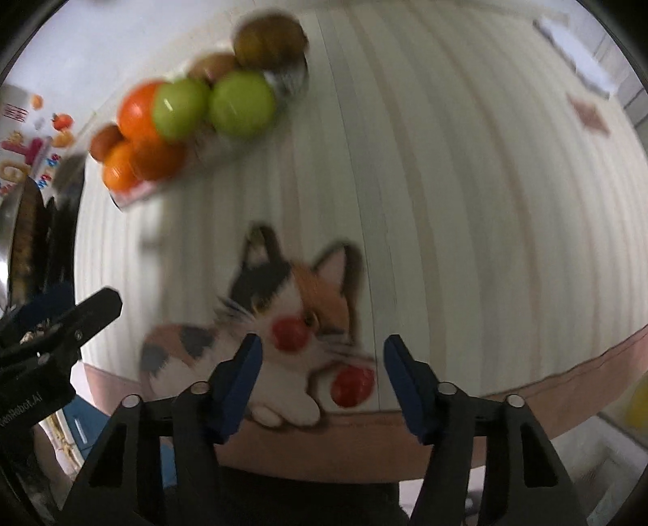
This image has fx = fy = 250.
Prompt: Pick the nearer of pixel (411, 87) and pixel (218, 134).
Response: pixel (411, 87)

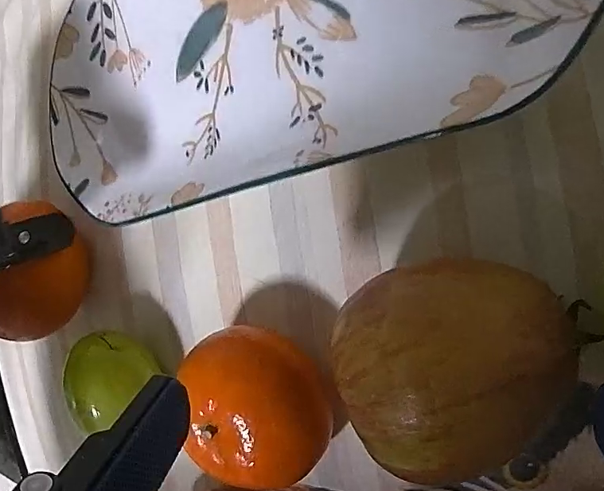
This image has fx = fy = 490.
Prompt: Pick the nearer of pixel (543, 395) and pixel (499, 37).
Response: pixel (543, 395)

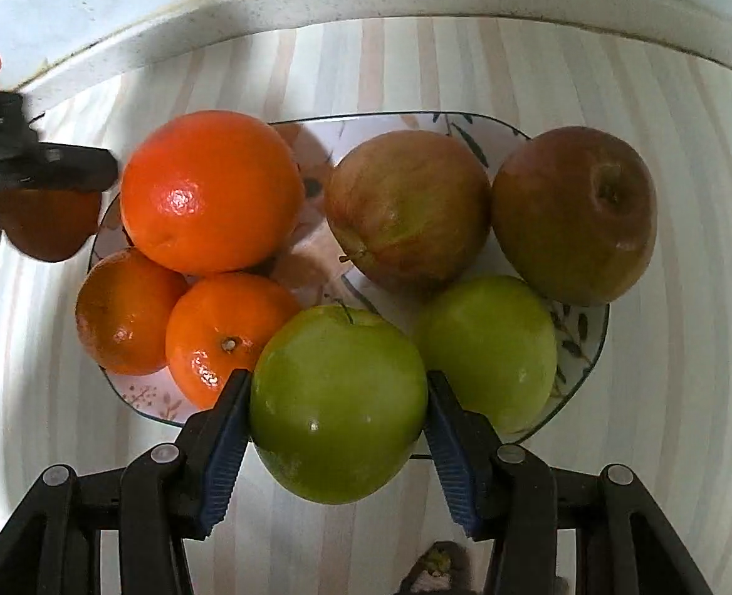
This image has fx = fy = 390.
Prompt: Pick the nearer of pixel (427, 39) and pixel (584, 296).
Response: pixel (584, 296)

